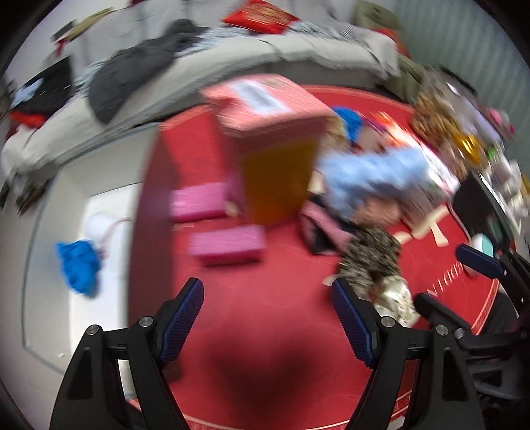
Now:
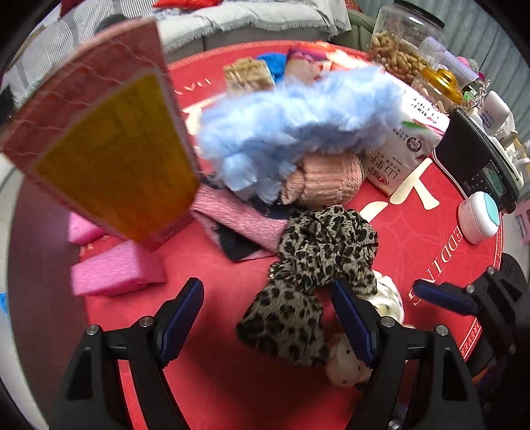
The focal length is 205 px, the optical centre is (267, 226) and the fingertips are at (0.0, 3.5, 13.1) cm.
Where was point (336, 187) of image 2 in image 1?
[382, 218]
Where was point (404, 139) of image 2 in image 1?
[426, 194]
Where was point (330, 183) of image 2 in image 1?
[379, 215]
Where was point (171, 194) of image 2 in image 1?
[288, 201]
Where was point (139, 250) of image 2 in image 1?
[263, 233]
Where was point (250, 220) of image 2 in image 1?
[334, 228]
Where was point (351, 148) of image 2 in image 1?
[396, 197]
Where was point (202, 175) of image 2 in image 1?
[310, 193]
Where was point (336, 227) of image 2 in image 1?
[378, 244]
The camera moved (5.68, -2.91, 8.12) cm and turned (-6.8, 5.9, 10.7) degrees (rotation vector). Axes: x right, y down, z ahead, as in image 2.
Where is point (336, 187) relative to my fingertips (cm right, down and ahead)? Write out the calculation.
In image 1: (382, 218)
Lens distortion: too large to triangulate
Depth by eye ~ 13.4 cm
Right of the camera ~ 4.8 cm
Down from the camera ~ -2.7 cm
Offset = (right, down, depth) - fingertips = (4.8, -2.7, 13.4) - (0.0, 3.5, 13.1) = (4.8, -6.2, 0.3) cm
Would closing now pinch that exact spot? no
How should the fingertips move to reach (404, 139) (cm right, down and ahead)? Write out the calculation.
In image 1: (426, 194)
Lens distortion: too large to triangulate
Depth by eye ~ 11.9 cm
Right of the camera ~ 10.4 cm
Down from the camera ~ -6.6 cm
Offset = (right, down, depth) - fingertips = (10.4, -6.6, 11.9) - (0.0, 3.5, 13.1) = (10.4, -10.1, -1.2) cm
Would closing now pinch that exact spot? no
